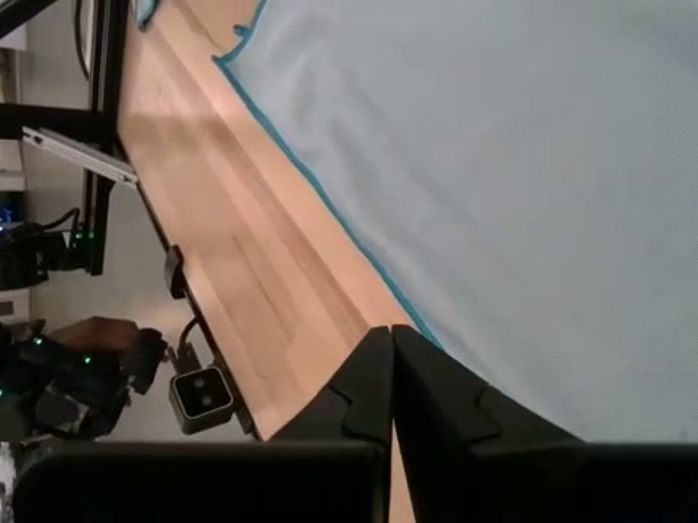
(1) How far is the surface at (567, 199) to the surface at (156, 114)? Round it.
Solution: They're about 47cm apart.
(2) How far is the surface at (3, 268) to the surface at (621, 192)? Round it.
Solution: They're about 81cm apart.
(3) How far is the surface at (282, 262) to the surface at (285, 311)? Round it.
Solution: They're about 4cm apart.
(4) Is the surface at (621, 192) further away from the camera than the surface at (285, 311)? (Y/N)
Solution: N.
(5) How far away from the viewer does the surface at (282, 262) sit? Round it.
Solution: Estimated at 34cm.
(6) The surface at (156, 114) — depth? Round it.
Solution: 51cm.
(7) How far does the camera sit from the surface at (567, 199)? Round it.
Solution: 18cm.
